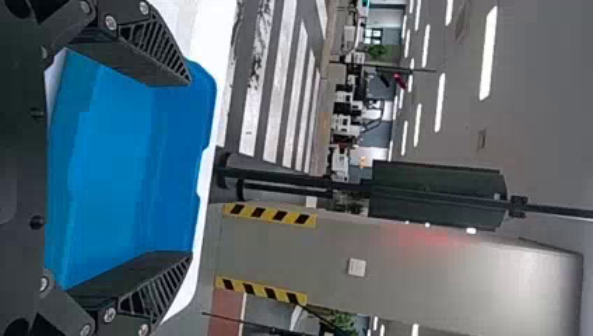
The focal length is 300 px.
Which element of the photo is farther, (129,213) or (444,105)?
(444,105)

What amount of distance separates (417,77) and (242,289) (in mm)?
7686

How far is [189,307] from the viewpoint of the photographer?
2.21m

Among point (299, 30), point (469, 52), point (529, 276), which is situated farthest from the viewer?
point (469, 52)

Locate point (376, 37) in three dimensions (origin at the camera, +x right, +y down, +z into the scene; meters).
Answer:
(2.195, -3.759, 8.782)

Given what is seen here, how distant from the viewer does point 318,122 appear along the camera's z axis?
24.768 feet

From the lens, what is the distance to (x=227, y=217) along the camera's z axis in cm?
260.4

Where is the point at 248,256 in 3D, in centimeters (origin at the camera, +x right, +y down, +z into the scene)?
(-44.5, 75.9, 254.9)

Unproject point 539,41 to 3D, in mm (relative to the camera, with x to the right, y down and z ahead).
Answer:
(2520, -1328, 3191)

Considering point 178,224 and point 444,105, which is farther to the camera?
point 444,105

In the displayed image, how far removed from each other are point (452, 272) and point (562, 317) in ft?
2.52

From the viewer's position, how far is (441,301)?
2279mm

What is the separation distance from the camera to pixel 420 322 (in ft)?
7.52

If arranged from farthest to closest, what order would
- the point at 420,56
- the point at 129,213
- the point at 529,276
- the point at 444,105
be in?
the point at 420,56 → the point at 444,105 → the point at 529,276 → the point at 129,213

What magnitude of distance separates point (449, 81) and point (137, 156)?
6995 millimetres

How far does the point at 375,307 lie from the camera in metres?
2.35

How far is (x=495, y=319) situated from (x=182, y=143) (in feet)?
8.60

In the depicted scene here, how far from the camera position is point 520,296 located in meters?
2.19

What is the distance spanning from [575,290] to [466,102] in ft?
12.25

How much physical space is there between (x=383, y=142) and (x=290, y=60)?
17.912 ft

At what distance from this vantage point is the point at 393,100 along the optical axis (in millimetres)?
8786

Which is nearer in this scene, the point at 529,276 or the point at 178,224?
the point at 178,224

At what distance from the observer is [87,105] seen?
1.012ft
